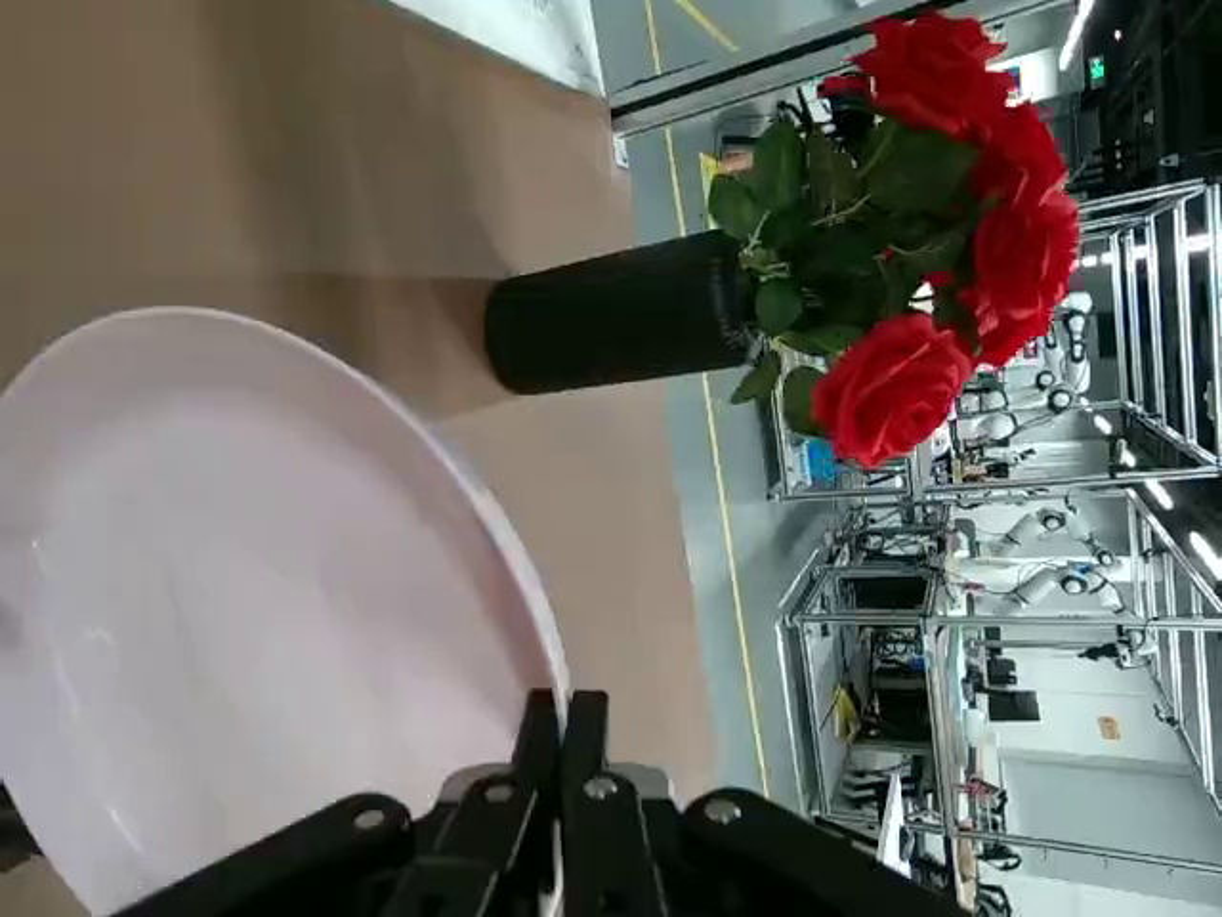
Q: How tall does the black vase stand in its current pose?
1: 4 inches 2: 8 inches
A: 2: 8 inches
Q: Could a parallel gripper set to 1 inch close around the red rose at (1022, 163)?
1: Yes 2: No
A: 2: No
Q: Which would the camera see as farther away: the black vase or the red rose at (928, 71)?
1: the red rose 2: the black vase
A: 2: the black vase
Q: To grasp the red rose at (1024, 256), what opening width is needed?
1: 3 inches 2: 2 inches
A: 2: 2 inches
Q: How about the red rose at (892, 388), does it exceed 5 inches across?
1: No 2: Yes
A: 1: No
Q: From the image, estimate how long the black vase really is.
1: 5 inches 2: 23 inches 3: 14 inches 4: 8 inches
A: 4: 8 inches
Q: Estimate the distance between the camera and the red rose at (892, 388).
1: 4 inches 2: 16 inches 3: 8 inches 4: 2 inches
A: 2: 16 inches
